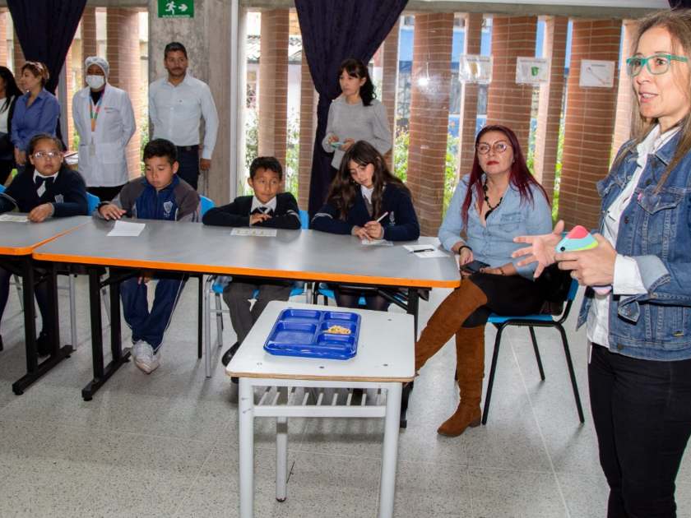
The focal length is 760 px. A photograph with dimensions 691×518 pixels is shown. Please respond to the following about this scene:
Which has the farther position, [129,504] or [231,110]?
[231,110]

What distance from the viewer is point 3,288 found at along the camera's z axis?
3671 mm

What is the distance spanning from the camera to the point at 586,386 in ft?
12.2

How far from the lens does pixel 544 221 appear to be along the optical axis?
3.15 metres

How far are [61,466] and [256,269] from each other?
1.01m

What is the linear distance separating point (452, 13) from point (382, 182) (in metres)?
2.47

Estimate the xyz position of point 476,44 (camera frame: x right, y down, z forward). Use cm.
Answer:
(94, -155, 557)

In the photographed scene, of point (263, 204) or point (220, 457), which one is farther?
point (263, 204)

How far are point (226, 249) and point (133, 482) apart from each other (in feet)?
3.34

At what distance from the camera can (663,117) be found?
1.54 m

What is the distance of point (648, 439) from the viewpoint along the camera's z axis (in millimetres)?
1576

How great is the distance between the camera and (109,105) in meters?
5.01

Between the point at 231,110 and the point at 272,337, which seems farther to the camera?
the point at 231,110

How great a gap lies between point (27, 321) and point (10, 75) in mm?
2896

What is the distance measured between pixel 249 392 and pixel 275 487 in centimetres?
82

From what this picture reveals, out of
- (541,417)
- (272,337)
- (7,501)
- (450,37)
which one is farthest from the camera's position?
(450,37)

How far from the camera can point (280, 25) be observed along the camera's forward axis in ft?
18.3

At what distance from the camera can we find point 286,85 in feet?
18.7

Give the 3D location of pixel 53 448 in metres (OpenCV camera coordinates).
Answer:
(-1.10, 0.72, 2.82)

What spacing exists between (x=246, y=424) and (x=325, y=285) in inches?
62.9

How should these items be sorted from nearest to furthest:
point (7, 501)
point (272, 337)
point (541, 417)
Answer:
point (272, 337)
point (7, 501)
point (541, 417)

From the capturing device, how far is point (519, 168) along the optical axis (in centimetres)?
315

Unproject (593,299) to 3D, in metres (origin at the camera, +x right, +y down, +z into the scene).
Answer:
(0.54, 0.09, 1.70)
